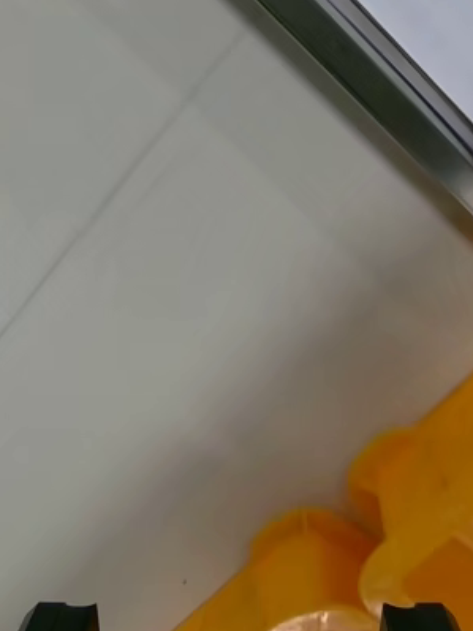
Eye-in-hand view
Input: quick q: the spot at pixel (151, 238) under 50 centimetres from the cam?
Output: yes
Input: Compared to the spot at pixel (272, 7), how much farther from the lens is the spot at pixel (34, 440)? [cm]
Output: 6.3
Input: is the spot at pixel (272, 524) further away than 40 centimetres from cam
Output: no
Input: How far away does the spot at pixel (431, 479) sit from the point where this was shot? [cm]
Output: 22.8
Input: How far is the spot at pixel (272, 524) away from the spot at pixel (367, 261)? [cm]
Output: 13.3
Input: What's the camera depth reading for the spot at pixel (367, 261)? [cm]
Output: 24.8
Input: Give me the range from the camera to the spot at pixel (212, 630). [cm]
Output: 27.3
